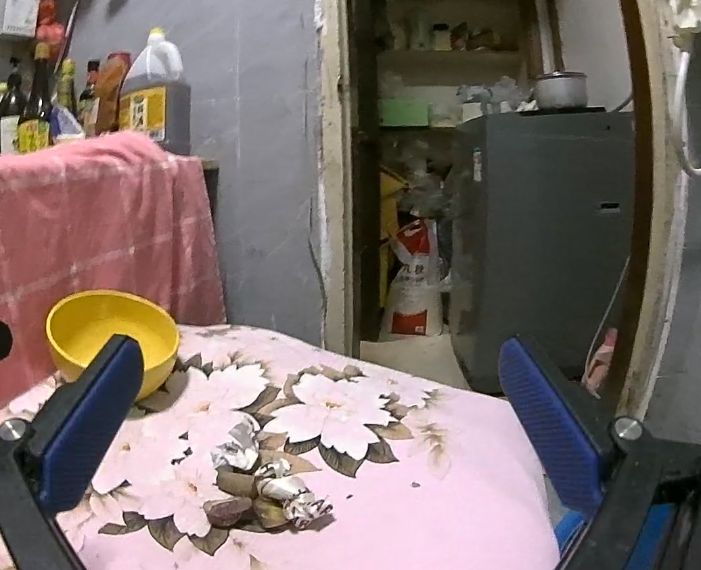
### Where along the depth axis is the point at (174, 404), counting from the camera?
(A) 26.3 centimeters
(B) 37.2 centimeters
B

### From where this photo was taken, how far away is the point at (344, 427)?
(A) 24.8 centimeters
(B) 35.2 centimeters
B

### Is the point at (331, 389) farther from the camera than the point at (248, 321), or is it the other way around?
(A) the point at (248, 321)
(B) the point at (331, 389)
A

### Estimate the camera's range to the point at (652, 245).
(A) 72.8 centimeters
(B) 21.0 centimeters
(C) 39.1 centimeters
A

### Camera-to-point at (335, 323) range?
(A) 84.1 centimeters
(B) 44.0 centimeters
(C) 12.1 centimeters
(D) 23.1 centimeters
A

### What's the depth to the point at (653, 283)?
(A) 74.0 centimeters
(B) 28.6 centimeters
(C) 46.0 centimeters
(D) 17.7 centimeters
A

### What is the distance between the point at (331, 389) and the point at (335, 323), measured point to point?
(A) 44.8 centimeters
(B) 23.8 centimeters
A

